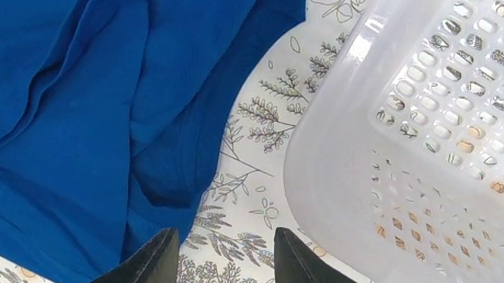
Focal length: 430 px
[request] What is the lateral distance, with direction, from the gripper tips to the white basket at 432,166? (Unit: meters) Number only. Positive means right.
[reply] 0.120
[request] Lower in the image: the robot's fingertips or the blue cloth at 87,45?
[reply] the robot's fingertips
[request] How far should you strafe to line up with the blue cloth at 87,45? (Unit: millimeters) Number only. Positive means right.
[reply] -80
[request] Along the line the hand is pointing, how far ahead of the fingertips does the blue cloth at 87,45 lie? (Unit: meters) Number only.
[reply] 0.134
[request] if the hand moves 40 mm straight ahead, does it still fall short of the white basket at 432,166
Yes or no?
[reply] yes
